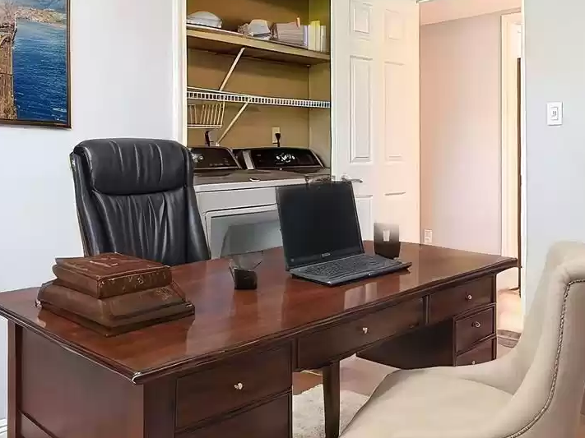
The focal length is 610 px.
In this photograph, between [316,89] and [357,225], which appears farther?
[316,89]

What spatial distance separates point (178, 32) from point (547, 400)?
2.31m

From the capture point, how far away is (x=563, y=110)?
331 cm

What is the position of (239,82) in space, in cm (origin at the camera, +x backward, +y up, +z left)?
(-370, 85, 31)

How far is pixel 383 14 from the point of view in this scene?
378 cm

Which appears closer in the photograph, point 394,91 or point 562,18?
point 562,18

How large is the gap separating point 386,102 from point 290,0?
949 mm

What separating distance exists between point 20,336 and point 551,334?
3.99 feet

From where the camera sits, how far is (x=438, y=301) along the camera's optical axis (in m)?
1.77

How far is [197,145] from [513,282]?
117 inches

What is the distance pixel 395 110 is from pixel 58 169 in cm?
221

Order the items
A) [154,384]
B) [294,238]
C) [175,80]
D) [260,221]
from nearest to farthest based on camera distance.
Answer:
[154,384], [294,238], [175,80], [260,221]

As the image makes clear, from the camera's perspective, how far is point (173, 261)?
236 centimetres

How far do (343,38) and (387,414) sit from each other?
252 cm

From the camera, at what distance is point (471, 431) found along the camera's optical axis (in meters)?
1.34

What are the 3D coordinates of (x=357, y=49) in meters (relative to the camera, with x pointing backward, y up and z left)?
(-3.63, 1.05, -0.41)

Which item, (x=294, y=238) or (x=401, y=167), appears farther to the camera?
(x=401, y=167)

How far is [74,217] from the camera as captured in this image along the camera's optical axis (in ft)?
8.74

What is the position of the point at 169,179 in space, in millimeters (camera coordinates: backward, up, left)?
(-2410, 165, 470)

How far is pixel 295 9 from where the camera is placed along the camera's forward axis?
403 cm

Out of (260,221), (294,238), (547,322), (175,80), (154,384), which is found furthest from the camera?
(260,221)

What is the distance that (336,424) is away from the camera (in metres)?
2.53

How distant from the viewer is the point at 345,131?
3.61m
